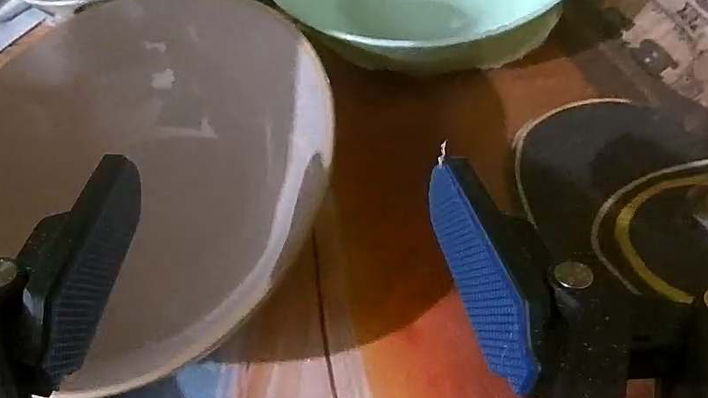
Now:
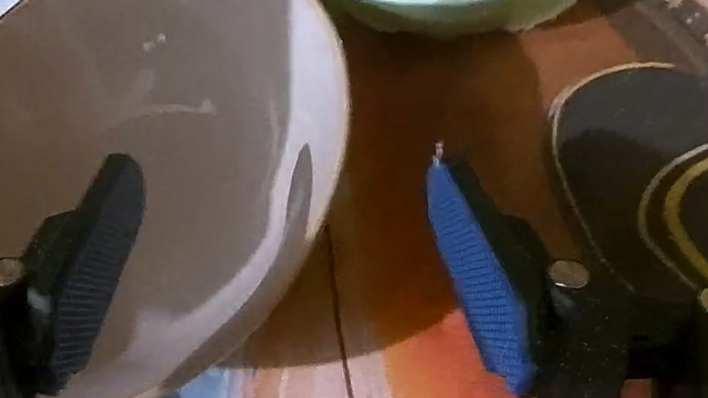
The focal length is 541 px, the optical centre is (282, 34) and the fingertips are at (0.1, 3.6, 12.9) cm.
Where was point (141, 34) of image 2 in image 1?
[148, 66]
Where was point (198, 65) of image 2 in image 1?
[201, 94]
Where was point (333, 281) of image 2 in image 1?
[319, 286]
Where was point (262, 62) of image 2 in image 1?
[259, 93]
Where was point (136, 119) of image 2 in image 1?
[142, 142]
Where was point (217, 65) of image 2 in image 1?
[219, 94]
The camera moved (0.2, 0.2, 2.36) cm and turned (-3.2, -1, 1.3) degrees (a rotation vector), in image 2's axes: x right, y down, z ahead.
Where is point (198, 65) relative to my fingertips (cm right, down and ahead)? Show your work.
Match in image 1: (201, 94)
Lens distortion: small
Without the rotation = (201, 94) rotated by (3.2, 1, -1.3) degrees = (212, 65)
Shift in x = 212 - 198 = 14 px
Pixels from centre = 212 - 282 = -70 px
Depth = (focal length * move right - pixels from centre * move ahead) / shift = (541 * 0.2 - (-70) * 2.36) / 14 = (108.2 - (-165.2)) / 14 = 273.4 / 14 = 19.5 cm
Right of the camera = (x - centre x) * depth / focal length = (198 - 282) * 19.5 / 541 = -3.0 cm
Down from the camera = (y - centre y) * depth / focal length = (65 - 34) * 19.5 / 541 = 1.1 cm
Offset = (right, down, depth) - fingertips = (-3.0, 1.1, 19.5) - (0.1, 3.6, 12.9) = (-3.1, -2.5, 6.6) cm
If I closed now, would that point be between the fingertips? no
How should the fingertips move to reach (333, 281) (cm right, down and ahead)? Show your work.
Match in image 1: (319, 286)
Lens distortion: too large to triangulate
Estimated depth ≈ 14.3 cm
Right of the camera ≈ 1.5 cm
Down from the camera ≈ 7.1 cm
Offset = (right, down, depth) - fingertips = (1.5, 7.1, 14.3) - (0.1, 3.6, 12.9) = (1.4, 3.5, 1.4) cm
If I closed now, would that point be between the fingertips? no
